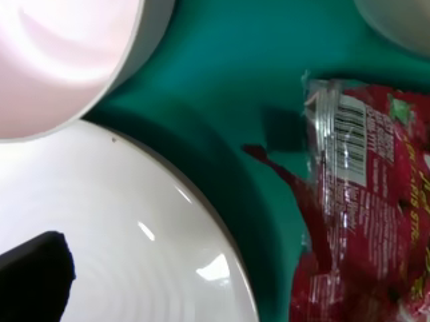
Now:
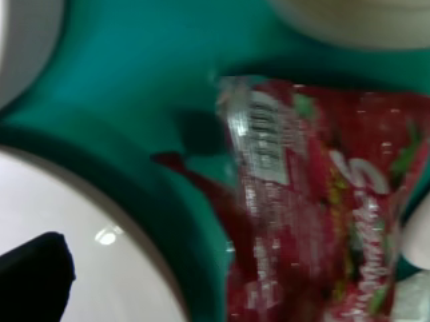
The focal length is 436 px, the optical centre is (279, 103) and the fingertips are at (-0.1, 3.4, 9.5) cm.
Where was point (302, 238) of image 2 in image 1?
[374, 238]
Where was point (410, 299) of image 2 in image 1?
out of view
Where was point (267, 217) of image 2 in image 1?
[340, 215]
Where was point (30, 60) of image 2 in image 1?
[147, 50]
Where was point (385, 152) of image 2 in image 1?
out of view
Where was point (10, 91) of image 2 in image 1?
[123, 77]
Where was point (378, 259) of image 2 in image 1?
out of view
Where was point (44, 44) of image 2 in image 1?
[157, 37]
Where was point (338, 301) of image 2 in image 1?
[417, 297]
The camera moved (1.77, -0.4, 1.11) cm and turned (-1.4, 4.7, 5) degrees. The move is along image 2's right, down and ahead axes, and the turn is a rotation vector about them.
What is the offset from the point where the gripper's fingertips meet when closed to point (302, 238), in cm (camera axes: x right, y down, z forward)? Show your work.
In image 1: (374, 238)
Lens distortion: small
With the camera's turn undone = (374, 238) rotated by (1.4, -4.7, -5) degrees = (347, 217)
Disparity in x = 347 - 302 = 45 px
Pixels from centre = 347 - 279 = 68 px
Depth = (focal length · move right - pixels from centre · move ahead) / disparity = (436 · 1.77 - 68 · 1.11) / 45 = (771.72 - 75.48) / 45 = 696.24 / 45 = 15.5 cm
Right of the camera = (x - centre x) · depth / focal length = (302 - 279) · 15.5 / 436 = 0.8 cm
Down from the camera = (y - centre y) · depth / focal length = (238 - 103) · 15.5 / 436 = 4.8 cm
Offset = (right, down, depth) - fingertips = (0.8, 4.8, 15.5) - (-0.1, 3.4, 9.5) = (0.9, 1.4, 6.0) cm
Between the fingers? no
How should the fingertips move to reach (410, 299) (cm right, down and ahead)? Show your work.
In image 1: out of view, so can't triangulate
Estimated depth ≈ 15.5 cm
Right of the camera = (x - centre x) · depth / focal length = (410 - 279) · 15.5 / 436 = 4.7 cm
Down from the camera = (y - centre y) · depth / focal length = (299 - 103) · 15.5 / 436 = 7.0 cm
Offset = (right, down, depth) - fingertips = (4.7, 7.0, 15.5) - (-0.1, 3.4, 9.5) = (4.8, 3.6, 6.0) cm
Between the fingers? no
